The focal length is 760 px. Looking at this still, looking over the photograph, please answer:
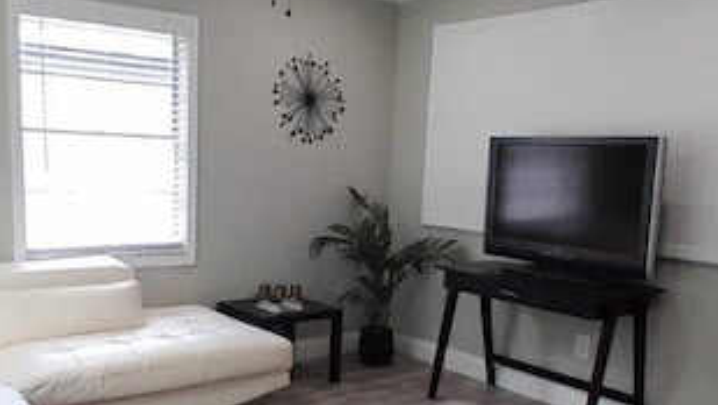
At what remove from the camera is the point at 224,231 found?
460 centimetres

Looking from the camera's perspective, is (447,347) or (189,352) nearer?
(189,352)

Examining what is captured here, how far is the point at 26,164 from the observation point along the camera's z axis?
3.90 m

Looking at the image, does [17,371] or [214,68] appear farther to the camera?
[214,68]

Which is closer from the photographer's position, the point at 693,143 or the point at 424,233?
the point at 693,143

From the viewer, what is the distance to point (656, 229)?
11.9ft

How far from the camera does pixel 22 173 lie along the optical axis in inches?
152

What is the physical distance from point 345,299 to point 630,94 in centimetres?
221

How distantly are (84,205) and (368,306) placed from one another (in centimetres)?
203

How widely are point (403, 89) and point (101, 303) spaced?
8.60 feet

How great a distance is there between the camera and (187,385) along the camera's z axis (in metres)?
3.38

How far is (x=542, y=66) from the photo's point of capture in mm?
4436

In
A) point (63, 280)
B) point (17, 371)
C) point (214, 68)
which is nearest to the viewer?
point (17, 371)

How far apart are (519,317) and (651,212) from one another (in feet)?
3.92

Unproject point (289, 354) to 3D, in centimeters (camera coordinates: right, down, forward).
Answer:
(-36, 77, 378)

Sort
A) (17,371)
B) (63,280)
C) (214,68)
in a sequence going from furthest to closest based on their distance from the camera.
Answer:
1. (214,68)
2. (63,280)
3. (17,371)

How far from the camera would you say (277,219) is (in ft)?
15.9

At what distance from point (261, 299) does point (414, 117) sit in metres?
1.63

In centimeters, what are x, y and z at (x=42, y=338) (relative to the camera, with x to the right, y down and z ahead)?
(-147, 63, 340)

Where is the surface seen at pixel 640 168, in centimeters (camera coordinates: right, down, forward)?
(129, -14, 365)

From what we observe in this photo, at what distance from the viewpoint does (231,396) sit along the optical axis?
11.8ft

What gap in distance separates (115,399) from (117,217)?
1.34 metres

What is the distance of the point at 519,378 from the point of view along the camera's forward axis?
14.7 feet
